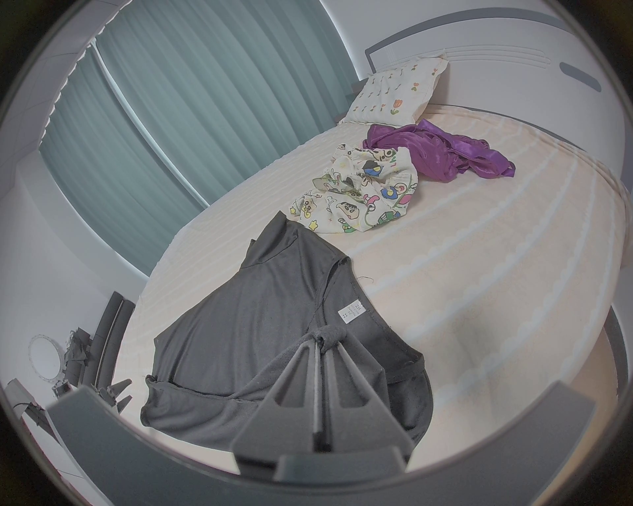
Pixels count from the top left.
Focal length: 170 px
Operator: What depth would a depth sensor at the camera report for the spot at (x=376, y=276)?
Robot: 23.6 centimeters.
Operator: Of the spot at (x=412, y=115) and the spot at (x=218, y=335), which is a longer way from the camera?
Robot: The spot at (x=412, y=115).
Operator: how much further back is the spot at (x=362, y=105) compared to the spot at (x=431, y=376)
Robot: 67.7 centimeters.
